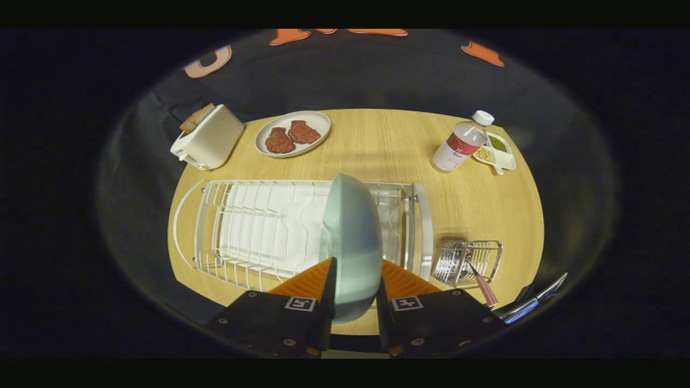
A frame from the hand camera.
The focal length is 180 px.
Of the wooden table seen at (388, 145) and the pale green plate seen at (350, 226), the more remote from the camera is the wooden table.
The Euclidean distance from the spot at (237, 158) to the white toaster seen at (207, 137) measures 11.7 cm.
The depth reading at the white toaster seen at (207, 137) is 30.7 cm.
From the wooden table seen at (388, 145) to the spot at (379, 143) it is 2.1 cm.
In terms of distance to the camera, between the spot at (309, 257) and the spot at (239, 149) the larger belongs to the spot at (239, 149).
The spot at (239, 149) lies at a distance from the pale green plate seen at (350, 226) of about 48.4 cm.
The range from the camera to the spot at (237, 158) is 40.4 cm.
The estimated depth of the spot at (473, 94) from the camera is 33.2 cm.
